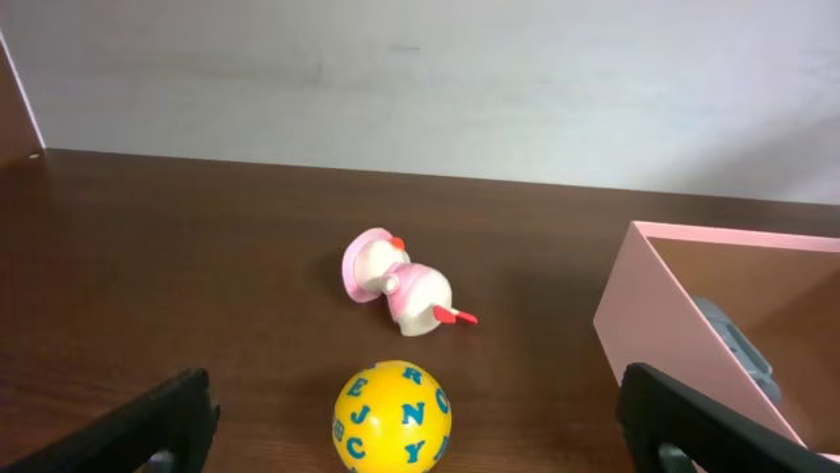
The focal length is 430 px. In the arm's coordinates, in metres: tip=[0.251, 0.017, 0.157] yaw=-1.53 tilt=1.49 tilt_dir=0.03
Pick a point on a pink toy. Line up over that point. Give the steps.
Pink toy: pixel (381, 271)
Where the gripper would land: below the image
Gap right in the image ≈ -0.023 m
Gap up in the image ≈ 0.221 m
Image right, in the arm's axes = (cos(yaw), sin(yaw)) = (cos(-1.53), sin(-1.53)) = (0.041, -0.999)
Image up, in the arm's axes = (-sin(yaw), cos(yaw)) = (0.999, 0.041)
Move = gap right × image right + gap up × image up = -0.023 × (0.041, -0.999) + 0.221 × (0.999, 0.041) = (0.220, 0.032) m
Target = tip + move = (0.251, 0.017) + (0.220, 0.032) = (0.471, 0.049) m
Length of the move = √(0.220² + 0.032²) = 0.222 m
Lined up before moving (within 0.02 m)? 0.222 ≥ 0.02, so no
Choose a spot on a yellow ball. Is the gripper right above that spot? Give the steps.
Yellow ball: pixel (391, 415)
Where the gripper would land: below the image
Gap right in the image ≈ -0.006 m
Gap up in the image ≈ 0.078 m
Image right, in the arm's axes = (cos(yaw), sin(yaw)) = (cos(-1.53), sin(-1.53)) = (0.041, -0.999)
Image up, in the arm's axes = (-sin(yaw), cos(yaw)) = (0.999, 0.041)
Move = gap right × image right + gap up × image up = -0.006 × (0.041, -0.999) + 0.078 × (0.999, 0.041) = (0.078, 0.009) m
Target = tip + move = (0.251, 0.017) + (0.078, 0.009) = (0.329, 0.026) m
Length of the move = √(0.078² + 0.009²) = 0.079 m
Lined up (within 0.02 m)? 0.079 ≥ 0.02, so no
